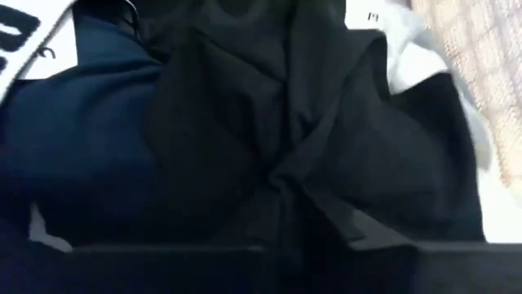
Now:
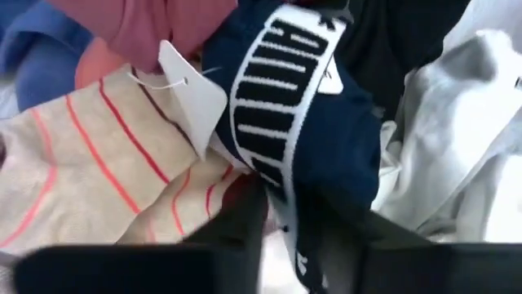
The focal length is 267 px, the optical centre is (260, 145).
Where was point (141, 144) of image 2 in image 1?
out of view
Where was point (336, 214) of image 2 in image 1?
on the gripper
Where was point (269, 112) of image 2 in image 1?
moved
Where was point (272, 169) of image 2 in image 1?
moved
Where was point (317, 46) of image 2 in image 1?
moved
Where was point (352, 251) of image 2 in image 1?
on the gripper
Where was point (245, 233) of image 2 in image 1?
on the gripper
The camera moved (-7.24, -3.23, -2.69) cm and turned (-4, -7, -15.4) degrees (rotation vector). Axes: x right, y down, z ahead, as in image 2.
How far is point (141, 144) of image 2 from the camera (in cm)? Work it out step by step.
In image 1: out of view, so can't triangulate
Estimated depth ≈ 12.0 cm
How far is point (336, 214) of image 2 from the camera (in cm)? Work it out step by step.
In image 1: it moves with the camera, so can't triangulate
Estimated depth ≈ 7.3 cm
